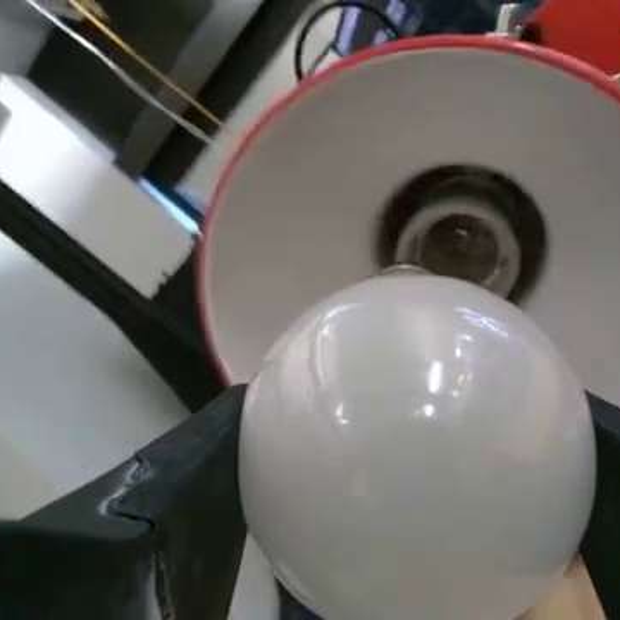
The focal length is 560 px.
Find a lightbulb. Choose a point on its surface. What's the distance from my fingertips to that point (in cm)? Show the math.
Where the fingertips would meet: at (407, 408), depth ≈ 10.9 cm
Lightbulb: at (415, 452), depth ≈ 7.6 cm
Ahead = object depth - fingertip depth = 7.6 - 10.9 = -3.3 cm
Right of the fingertips ≈ -0.2 cm
Down from the fingertips ≈ 0.0 cm
Total distance = sqrt(ahead^2 + right^2 + down^2) = sqrt((-3.3)^2 + (-0.2)^2 + 0.0^2) = 3.3 cm
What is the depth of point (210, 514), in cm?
7.6
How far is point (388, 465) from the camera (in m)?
0.08
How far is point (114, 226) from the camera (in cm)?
325.2
